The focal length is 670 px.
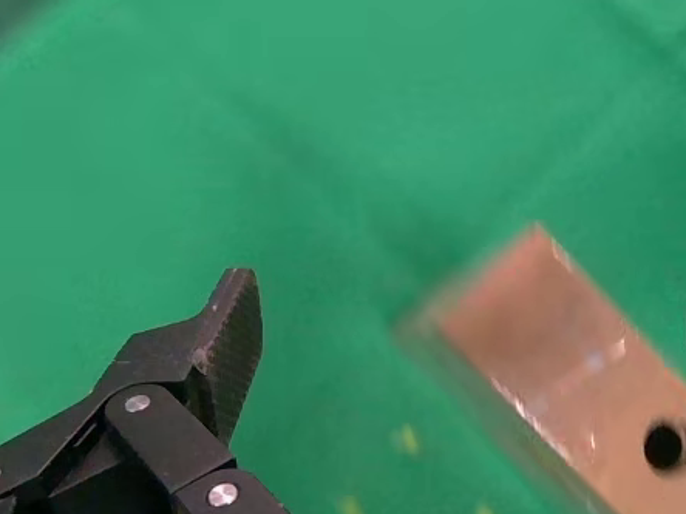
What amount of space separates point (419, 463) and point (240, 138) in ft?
0.872

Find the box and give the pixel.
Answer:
(563, 354)

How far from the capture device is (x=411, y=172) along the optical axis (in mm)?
500

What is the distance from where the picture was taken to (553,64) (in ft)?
1.682

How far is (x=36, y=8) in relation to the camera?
0.500 m

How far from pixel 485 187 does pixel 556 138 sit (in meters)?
0.071

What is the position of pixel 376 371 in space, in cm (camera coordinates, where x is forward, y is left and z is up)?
(48.1, -2.5, -8.1)

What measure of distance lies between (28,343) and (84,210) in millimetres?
95

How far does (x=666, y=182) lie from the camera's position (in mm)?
502

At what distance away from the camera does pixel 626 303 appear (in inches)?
19.21

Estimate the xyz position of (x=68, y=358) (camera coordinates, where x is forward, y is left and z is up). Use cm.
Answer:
(47.2, 17.9, -6.8)

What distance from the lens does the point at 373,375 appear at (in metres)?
0.480

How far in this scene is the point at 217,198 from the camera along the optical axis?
49.1 cm

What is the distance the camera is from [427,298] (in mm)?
486

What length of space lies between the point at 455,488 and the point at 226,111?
1.036 ft
